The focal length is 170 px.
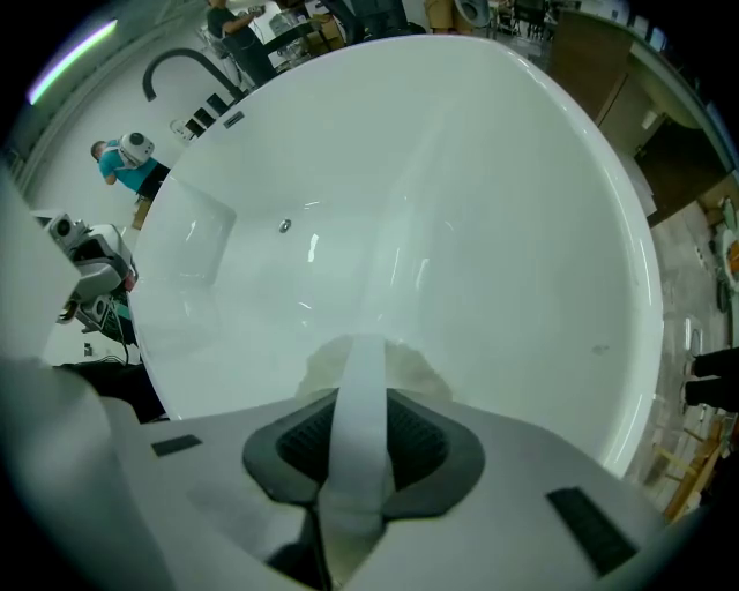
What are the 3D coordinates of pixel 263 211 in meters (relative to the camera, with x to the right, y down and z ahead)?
(-0.526, -0.459, 0.707)

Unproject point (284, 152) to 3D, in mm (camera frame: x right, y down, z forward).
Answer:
(-285, -499, 424)

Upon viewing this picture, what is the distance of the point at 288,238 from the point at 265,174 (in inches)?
10.82

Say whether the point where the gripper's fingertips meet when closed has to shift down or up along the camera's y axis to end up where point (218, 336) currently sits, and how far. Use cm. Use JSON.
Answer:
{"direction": "down", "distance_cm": 9.1}

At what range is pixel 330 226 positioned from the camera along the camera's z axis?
0.58 m

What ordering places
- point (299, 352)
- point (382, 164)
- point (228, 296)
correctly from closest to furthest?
point (382, 164)
point (299, 352)
point (228, 296)

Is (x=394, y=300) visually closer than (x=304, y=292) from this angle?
Yes

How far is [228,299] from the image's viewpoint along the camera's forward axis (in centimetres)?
69.3

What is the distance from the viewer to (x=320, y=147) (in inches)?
15.57

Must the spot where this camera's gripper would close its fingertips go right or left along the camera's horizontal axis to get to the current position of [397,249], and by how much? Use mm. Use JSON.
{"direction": "right", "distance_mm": 79}

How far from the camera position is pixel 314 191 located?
22.07 inches

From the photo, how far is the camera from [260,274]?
0.65m

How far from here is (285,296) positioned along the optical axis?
59.2 centimetres

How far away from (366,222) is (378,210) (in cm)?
5.4

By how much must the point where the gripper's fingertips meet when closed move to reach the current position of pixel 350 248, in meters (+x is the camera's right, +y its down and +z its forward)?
(-0.063, -0.238, 0.436)

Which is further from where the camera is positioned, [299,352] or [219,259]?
[219,259]

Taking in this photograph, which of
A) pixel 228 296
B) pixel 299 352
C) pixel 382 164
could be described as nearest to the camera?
pixel 382 164

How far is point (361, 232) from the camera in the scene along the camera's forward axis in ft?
1.77

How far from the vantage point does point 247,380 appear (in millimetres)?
588

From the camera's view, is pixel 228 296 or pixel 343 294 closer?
pixel 343 294

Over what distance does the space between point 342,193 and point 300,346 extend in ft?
1.79

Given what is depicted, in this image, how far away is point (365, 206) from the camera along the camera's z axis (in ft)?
1.79

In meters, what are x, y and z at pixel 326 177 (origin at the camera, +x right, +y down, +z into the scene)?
(-0.154, -0.433, 0.496)

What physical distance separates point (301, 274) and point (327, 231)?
0.18 metres

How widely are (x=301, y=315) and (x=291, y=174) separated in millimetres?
509

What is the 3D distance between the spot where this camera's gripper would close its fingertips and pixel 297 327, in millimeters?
516

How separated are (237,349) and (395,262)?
0.73m
